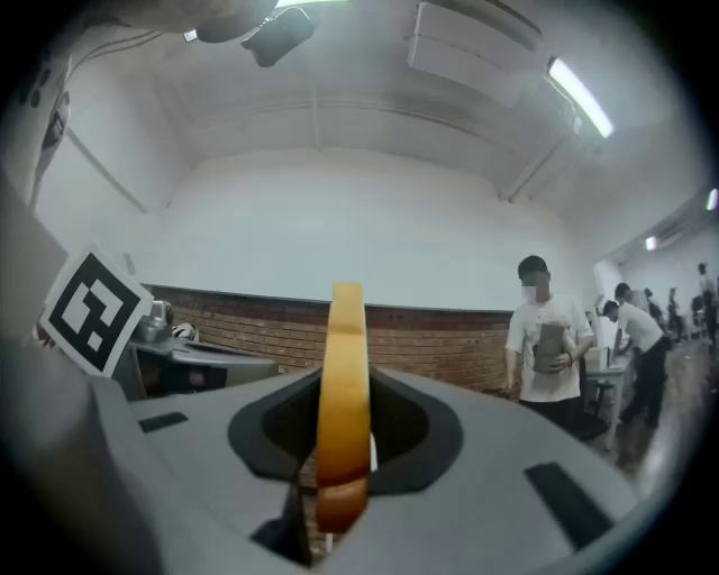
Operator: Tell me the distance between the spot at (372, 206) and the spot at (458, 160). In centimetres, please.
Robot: 141.5 centimetres
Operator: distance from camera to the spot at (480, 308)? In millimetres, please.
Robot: 1058 millimetres
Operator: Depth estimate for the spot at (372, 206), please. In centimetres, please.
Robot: 127.2 centimetres
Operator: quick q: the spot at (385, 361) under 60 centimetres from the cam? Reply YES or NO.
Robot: NO
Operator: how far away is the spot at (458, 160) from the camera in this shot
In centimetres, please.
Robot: 154.4 centimetres
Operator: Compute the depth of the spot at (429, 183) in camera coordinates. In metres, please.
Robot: 1.438 metres
